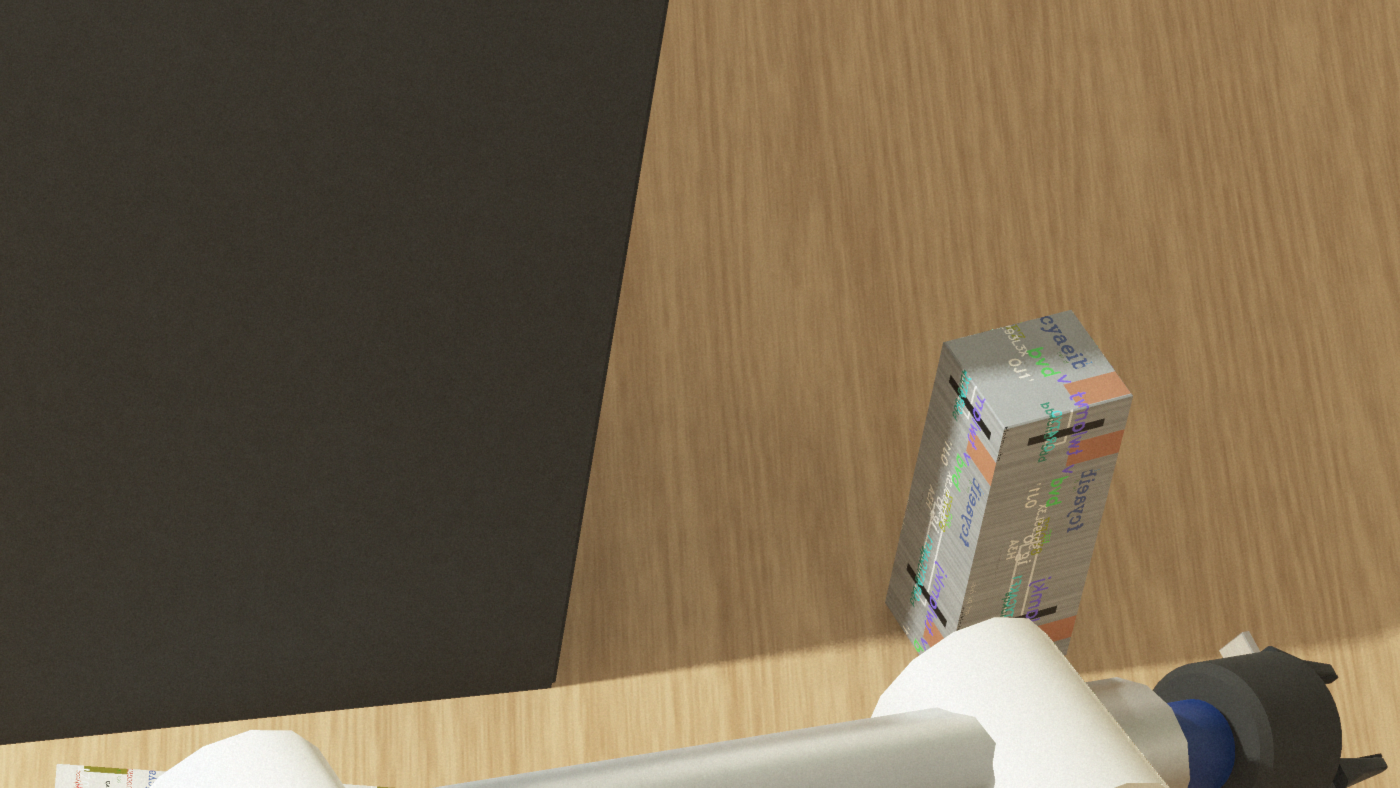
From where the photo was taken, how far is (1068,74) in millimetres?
3210

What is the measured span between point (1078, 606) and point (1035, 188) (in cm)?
35.3

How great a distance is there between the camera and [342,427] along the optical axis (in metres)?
2.653

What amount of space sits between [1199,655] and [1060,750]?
1.913 feet

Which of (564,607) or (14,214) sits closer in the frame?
(14,214)

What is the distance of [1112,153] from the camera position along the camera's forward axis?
10.389ft

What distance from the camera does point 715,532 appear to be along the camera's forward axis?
291.7 cm

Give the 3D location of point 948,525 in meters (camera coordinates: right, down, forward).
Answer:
(0.123, 0.065, 2.808)

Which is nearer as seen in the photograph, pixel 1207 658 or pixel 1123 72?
pixel 1207 658

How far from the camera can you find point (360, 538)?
271.1 cm

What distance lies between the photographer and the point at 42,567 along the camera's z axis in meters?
2.670

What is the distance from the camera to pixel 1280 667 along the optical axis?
8.141 feet

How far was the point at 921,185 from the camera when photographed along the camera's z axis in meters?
3.127

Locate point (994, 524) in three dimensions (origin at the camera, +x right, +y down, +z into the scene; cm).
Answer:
(14.4, 6.4, 277.9)

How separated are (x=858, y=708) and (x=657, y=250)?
337 mm

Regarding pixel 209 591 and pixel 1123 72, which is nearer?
pixel 209 591

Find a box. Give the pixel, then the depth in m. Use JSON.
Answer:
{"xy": [1009, 481], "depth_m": 2.760}

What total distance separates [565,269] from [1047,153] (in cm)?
60.6
